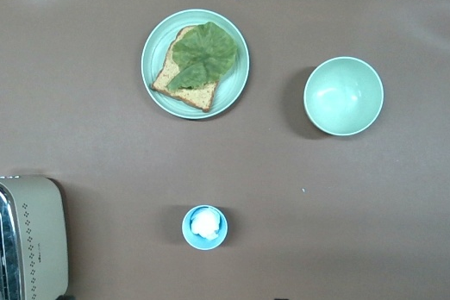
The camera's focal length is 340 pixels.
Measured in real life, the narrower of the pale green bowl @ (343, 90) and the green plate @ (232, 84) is the pale green bowl.
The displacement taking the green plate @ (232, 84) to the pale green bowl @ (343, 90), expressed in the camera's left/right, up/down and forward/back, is 20 centimeters to the right, 2 centimeters down and 2 centimeters back.
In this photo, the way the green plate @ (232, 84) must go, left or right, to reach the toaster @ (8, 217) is left.
